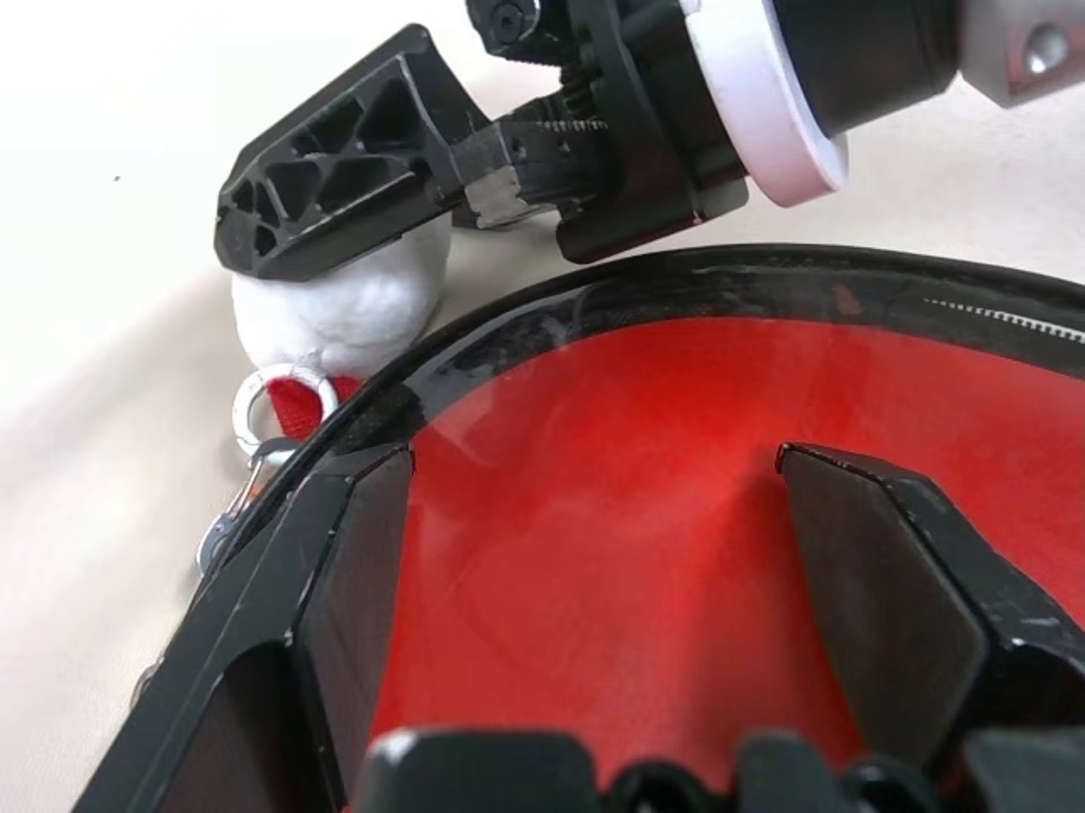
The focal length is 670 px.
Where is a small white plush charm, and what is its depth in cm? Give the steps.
Position in the image: (341, 322)
Opposite edges: (241, 343), (442, 286)
Size in the image = sqrt((442 - 241)^2 + (343 - 286)^2) = 209 px
True size: about 4.6 cm
Depth = focal length * true size / size in the image = 670 * 4.6 / 209 = 14.7 cm
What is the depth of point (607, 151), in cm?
11.9
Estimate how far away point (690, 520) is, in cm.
10.9
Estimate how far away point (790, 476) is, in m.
0.106
